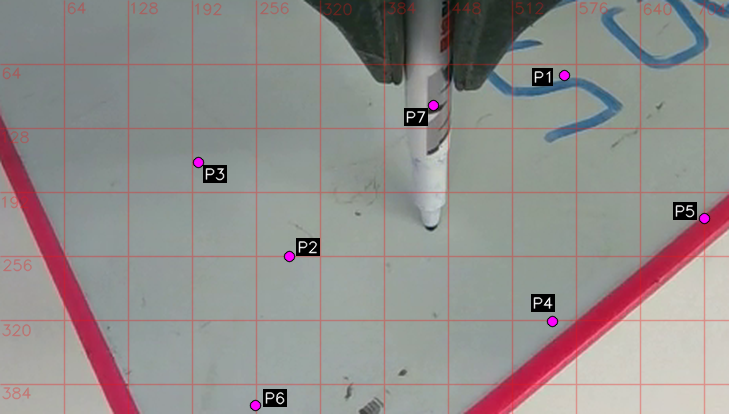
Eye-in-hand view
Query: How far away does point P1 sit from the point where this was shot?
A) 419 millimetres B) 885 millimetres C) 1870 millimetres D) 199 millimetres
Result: D) 199 millimetres
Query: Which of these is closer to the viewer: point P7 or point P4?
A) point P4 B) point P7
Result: B) point P7
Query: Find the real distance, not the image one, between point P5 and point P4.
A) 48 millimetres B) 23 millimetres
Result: A) 48 millimetres
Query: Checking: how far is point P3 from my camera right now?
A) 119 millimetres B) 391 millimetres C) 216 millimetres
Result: C) 216 millimetres
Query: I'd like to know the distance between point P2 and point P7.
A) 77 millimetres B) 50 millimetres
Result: A) 77 millimetres
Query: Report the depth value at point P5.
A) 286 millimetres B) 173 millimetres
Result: B) 173 millimetres
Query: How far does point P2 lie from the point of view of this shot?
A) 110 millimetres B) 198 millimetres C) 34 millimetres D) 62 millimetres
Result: B) 198 millimetres
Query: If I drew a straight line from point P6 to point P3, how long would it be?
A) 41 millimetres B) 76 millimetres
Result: B) 76 millimetres
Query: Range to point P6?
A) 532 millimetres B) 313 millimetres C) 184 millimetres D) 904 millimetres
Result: C) 184 millimetres
